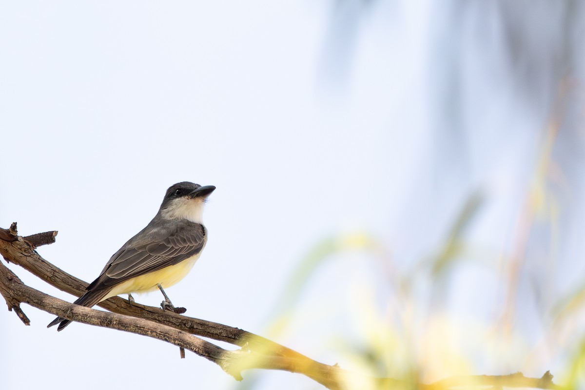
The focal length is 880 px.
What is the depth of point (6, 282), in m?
0.675
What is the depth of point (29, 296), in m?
0.666
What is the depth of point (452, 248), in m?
0.445
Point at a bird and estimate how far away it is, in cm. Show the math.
Position in the image: (154, 251)
Edge pixels: (57, 330), (214, 189)
Size in pixels = sqrt((214 - 57)^2 + (330 - 189)^2) = 211 px
Physical size: about 21.0 cm
Depth = focal length * physical size / size in pixels = 880 * 21.0 / 211 = 87.6 cm
